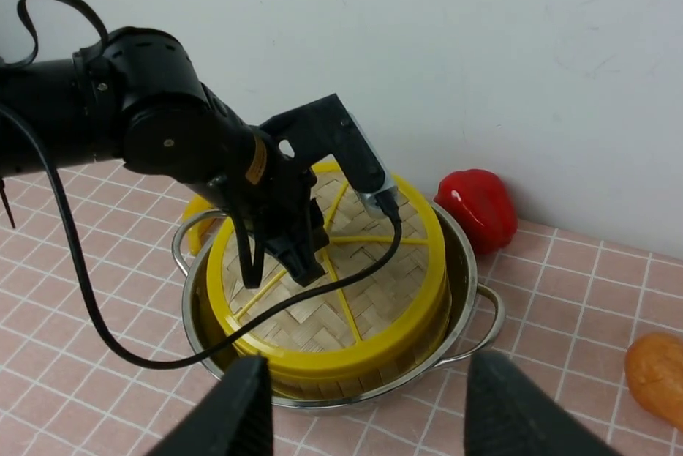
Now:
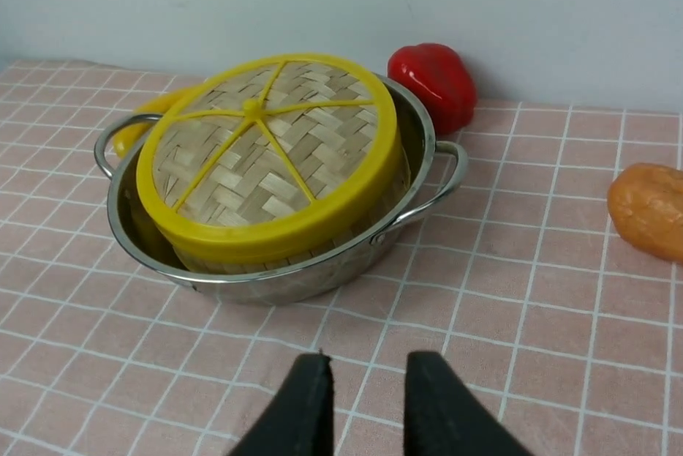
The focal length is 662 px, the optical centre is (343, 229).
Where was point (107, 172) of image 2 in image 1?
[182, 267]
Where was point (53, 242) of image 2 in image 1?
[121, 313]
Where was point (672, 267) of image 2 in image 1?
[673, 431]
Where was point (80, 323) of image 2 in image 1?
[146, 402]
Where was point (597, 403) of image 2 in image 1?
out of view
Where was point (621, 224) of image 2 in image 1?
[633, 387]
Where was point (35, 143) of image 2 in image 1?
[106, 201]
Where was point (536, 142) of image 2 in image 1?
[566, 276]
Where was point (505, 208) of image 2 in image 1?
[533, 343]
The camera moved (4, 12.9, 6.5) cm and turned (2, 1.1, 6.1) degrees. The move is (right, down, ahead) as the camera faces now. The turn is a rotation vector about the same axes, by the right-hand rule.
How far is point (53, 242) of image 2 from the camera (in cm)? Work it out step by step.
In image 1: (121, 313)
Lens distortion: small
Without the rotation = (121, 313) rotated by (-2, -1.1, -6.1) degrees = (117, 361)
Shift in y = 361 - 242 = 119 px
Pixels from centre = 361 - 229 = 132 px
Depth = (focal length × move down - pixels from centre × move ahead) / shift = (662 × 12.9 - 132 × 6.5) / 119 = (8539.8 - 858) / 119 = 7681.8 / 119 = 64.6 cm
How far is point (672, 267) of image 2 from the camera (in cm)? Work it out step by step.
In image 1: (673, 431)
Lens distortion: small
Without the rotation = (673, 431) rotated by (-2, -1.1, -6.1) degrees = (681, 419)
Shift in y = 419 - 267 = 152 px
Pixels from centre = 419 - 229 = 190 px
Depth = (focal length × move down - pixels from centre × move ahead) / shift = (662 × 12.9 - 190 × 6.5) / 152 = (8539.8 - 1235) / 152 = 7304.8 / 152 = 48.1 cm
